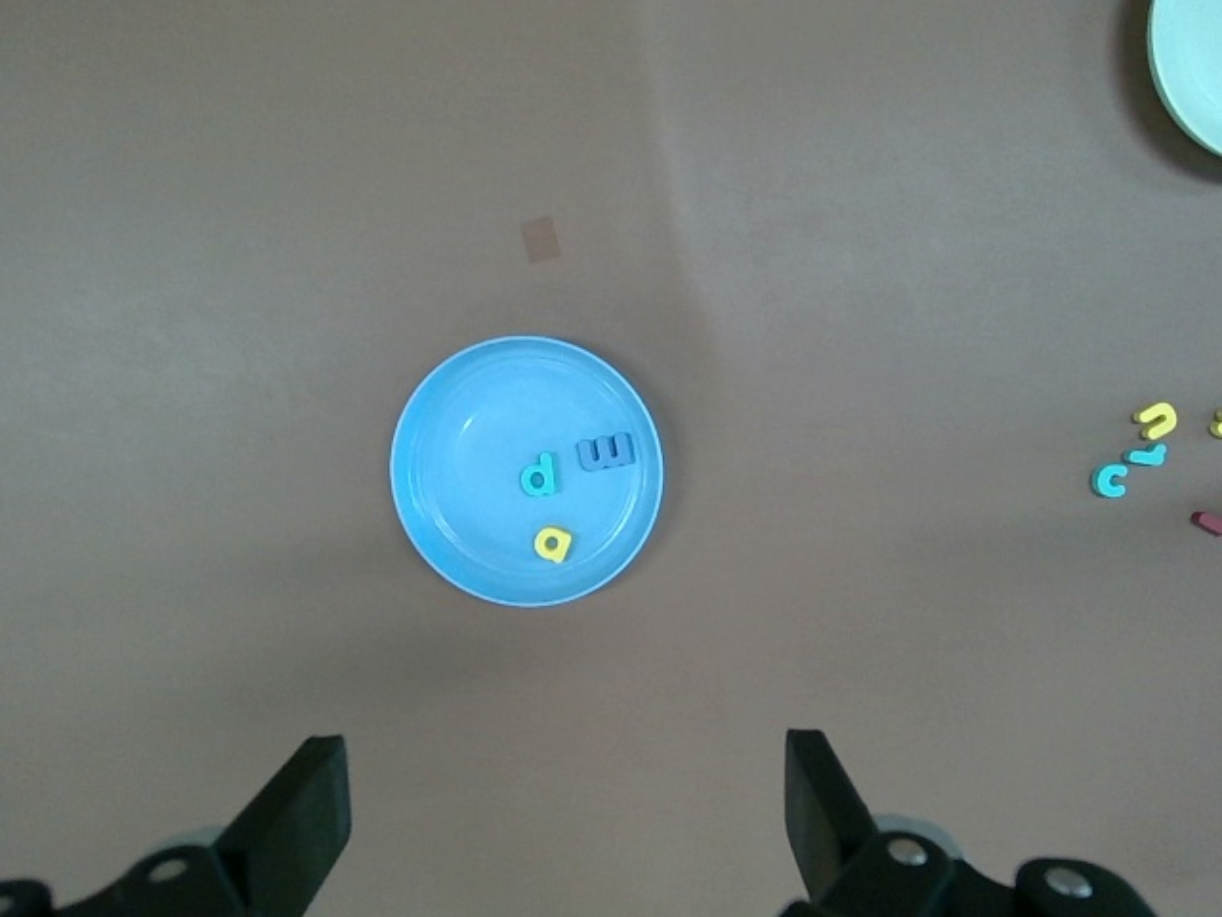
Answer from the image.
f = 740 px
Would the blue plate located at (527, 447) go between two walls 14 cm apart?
No

